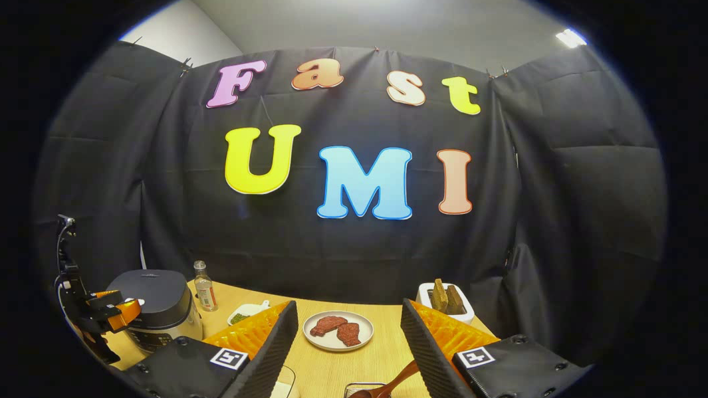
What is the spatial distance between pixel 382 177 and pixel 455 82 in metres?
0.793

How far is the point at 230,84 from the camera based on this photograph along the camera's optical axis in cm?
82.1

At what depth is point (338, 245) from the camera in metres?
0.811

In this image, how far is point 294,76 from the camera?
2.817 feet

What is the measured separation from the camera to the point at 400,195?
83.4 centimetres

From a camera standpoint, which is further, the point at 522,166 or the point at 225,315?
the point at 522,166

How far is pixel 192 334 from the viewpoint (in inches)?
10.74

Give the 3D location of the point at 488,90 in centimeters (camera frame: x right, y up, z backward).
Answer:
(79.5, 75.5, -92.2)

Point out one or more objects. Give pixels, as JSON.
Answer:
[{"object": "wooden spoon", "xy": [374, 397]}]

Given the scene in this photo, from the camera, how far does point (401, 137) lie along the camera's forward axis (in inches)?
33.78

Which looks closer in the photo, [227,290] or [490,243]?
[227,290]

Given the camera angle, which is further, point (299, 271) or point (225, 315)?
point (299, 271)

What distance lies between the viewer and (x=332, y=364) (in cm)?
35.3

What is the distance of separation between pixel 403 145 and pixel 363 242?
47.6 cm

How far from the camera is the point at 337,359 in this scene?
0.375 metres

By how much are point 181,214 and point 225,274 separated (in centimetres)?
37.8

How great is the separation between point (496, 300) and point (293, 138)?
1.219 m

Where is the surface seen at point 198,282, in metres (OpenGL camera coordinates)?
(-0.482, -0.280, -0.482)
